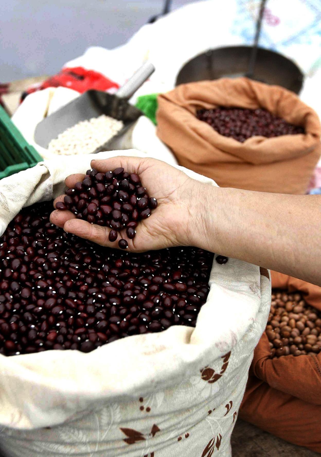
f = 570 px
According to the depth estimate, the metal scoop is 111.4 cm from the camera.
